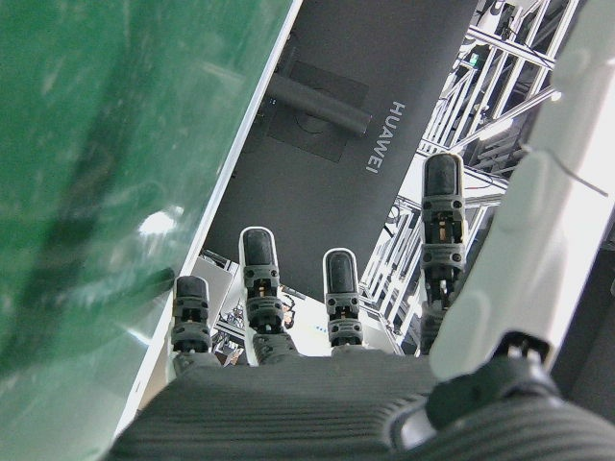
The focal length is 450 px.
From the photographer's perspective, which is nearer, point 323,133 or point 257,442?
point 257,442

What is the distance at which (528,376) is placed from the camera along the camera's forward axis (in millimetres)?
66

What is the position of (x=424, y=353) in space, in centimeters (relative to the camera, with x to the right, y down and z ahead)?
(4.1, 4.2, 15.6)

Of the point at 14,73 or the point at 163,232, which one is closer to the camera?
the point at 14,73

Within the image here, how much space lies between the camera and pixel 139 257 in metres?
0.158

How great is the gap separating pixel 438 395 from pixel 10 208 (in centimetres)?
8.1

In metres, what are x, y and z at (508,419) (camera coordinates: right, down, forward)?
(0.028, 0.026, 0.063)

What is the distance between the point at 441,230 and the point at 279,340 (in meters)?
0.082

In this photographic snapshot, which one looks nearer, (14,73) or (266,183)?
(14,73)

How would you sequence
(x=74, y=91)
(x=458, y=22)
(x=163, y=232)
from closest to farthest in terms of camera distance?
(x=74, y=91) < (x=163, y=232) < (x=458, y=22)

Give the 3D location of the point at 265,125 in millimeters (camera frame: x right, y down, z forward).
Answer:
(-66, -166, 683)

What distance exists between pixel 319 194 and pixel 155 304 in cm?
48.1

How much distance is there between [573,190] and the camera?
0.235 feet

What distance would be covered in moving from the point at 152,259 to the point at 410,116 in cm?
54.7

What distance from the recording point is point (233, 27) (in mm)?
153

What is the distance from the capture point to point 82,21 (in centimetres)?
7.6

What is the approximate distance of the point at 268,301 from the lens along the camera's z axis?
0.678ft

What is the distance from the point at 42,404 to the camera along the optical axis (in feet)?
0.424

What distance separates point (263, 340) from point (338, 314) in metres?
0.047

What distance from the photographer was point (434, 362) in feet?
0.261

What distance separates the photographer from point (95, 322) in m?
0.142

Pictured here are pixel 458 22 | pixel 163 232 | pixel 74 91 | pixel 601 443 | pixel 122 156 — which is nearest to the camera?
pixel 601 443

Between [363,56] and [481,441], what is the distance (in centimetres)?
66.1
